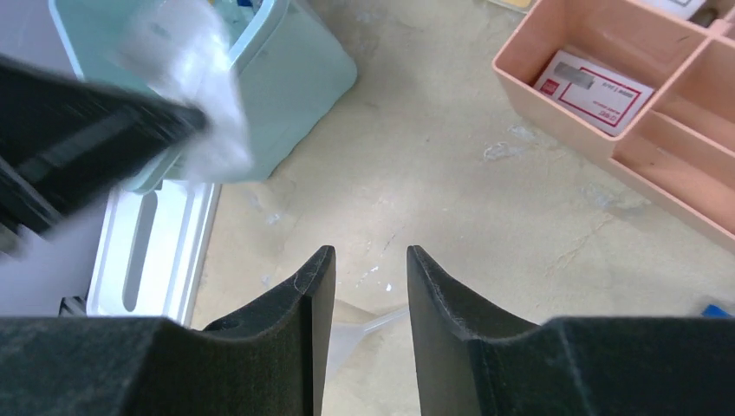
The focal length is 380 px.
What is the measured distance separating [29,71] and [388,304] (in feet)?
0.927

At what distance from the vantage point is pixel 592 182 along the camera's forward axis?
0.272 metres

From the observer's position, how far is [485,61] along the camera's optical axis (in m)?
0.314

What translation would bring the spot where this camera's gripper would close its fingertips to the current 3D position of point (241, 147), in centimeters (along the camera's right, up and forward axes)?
(-5.9, 4.6, 2.2)

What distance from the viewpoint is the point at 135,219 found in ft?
1.686

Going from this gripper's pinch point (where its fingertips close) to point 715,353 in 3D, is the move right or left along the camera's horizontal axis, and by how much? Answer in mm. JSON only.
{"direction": "right", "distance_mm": 31}

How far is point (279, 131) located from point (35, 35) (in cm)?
40.9

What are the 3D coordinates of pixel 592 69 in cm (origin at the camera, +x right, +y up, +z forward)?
(15.2, 10.1, 26.0)

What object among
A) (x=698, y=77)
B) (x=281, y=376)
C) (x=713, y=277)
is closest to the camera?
(x=281, y=376)

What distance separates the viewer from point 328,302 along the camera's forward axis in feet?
0.384

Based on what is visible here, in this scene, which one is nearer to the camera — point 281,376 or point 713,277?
point 281,376

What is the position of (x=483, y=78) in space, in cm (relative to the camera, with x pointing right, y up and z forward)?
(9.1, 11.4, 31.4)

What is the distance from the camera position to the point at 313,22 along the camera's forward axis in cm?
26.9

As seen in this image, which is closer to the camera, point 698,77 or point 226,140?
point 226,140

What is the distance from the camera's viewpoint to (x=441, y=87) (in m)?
0.331

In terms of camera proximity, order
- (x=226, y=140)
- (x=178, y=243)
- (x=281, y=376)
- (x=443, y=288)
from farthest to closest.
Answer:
(x=178, y=243)
(x=226, y=140)
(x=443, y=288)
(x=281, y=376)

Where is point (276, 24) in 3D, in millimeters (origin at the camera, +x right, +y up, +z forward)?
(-64, 124, 244)

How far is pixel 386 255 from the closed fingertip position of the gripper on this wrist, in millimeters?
199

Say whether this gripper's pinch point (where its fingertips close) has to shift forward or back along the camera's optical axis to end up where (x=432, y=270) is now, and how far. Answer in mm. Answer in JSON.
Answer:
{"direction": "back", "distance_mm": 37}

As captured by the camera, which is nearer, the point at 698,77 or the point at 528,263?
the point at 698,77

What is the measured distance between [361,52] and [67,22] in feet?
0.996

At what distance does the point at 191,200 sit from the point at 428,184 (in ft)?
0.998

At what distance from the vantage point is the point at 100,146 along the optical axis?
16.5cm

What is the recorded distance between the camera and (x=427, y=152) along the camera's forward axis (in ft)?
1.095

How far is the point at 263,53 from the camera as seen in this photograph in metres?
0.259

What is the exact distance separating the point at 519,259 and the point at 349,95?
22.3cm

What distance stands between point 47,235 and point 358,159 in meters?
0.255
